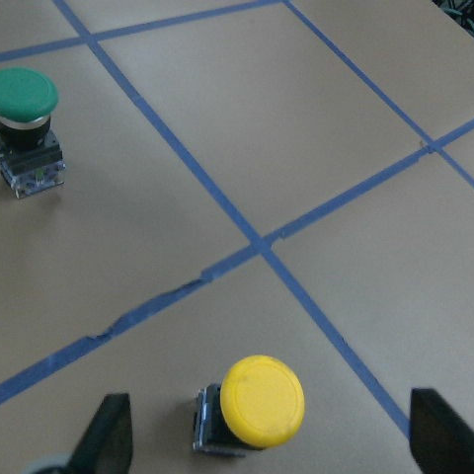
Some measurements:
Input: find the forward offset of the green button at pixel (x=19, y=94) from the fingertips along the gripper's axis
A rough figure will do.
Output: 10 centimetres
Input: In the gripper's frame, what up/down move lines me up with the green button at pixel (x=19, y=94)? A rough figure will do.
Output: Up: 12 centimetres
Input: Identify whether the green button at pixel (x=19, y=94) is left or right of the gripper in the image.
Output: Left
